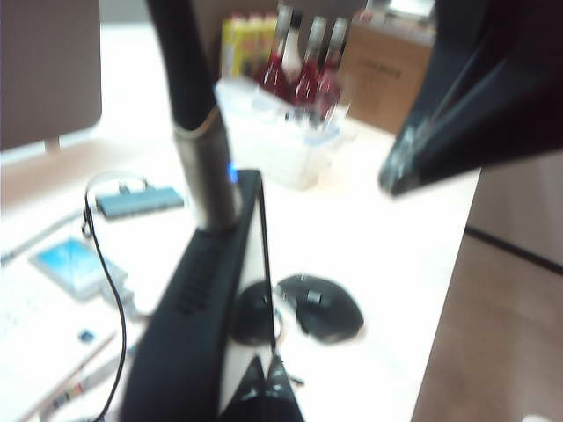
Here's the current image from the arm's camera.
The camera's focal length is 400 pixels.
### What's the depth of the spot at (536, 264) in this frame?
About 2211 millimetres from the camera.

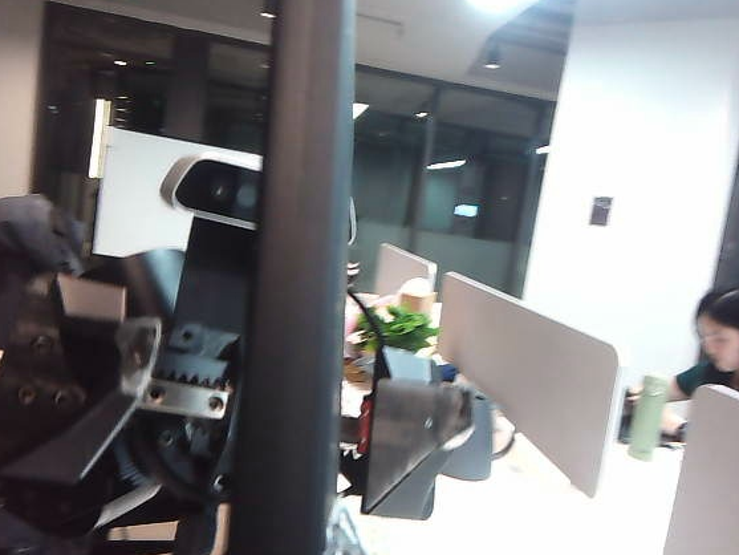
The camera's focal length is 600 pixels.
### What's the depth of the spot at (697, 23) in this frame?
About 3482 millimetres from the camera.

